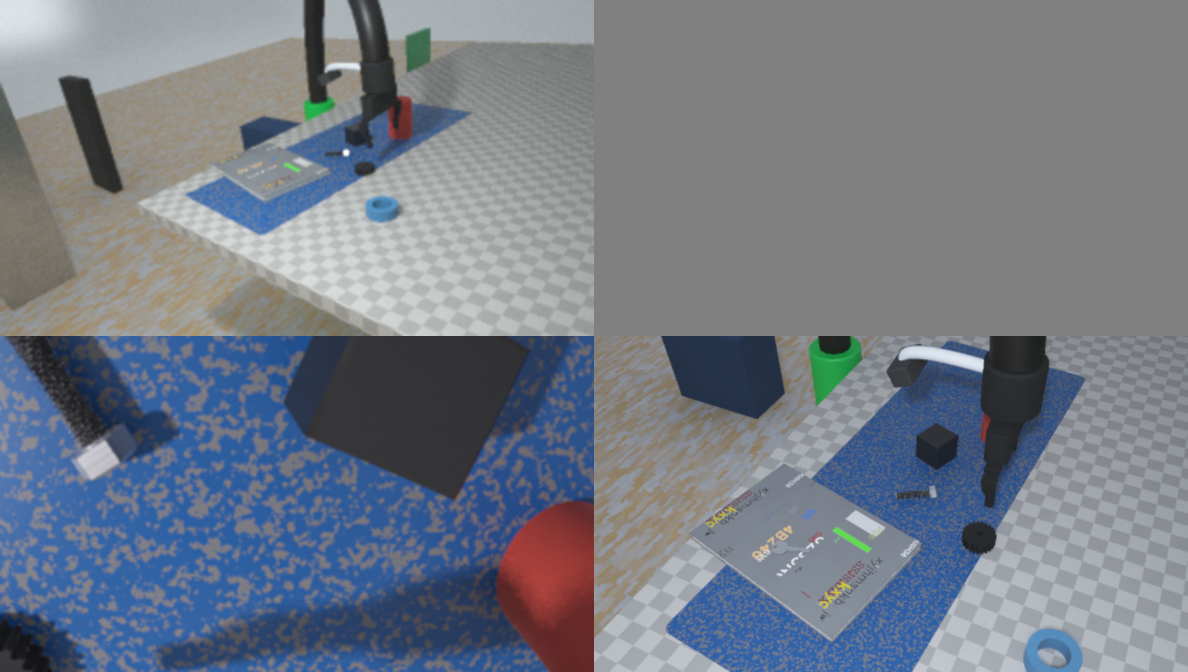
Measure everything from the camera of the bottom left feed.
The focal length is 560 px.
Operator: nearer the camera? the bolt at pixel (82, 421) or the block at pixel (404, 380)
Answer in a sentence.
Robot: Comparing the bolt at pixel (82, 421) and the block at pixel (404, 380), the smaller distance from the camera belongs to the block.
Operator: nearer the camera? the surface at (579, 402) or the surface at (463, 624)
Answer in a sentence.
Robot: Comparing the surface at (579, 402) and the surface at (463, 624), the smaller distance from the camera belongs to the surface at (579, 402).
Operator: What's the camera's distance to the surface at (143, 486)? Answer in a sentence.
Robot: The surface at (143, 486) has a depth from the camera of 15.6 cm.
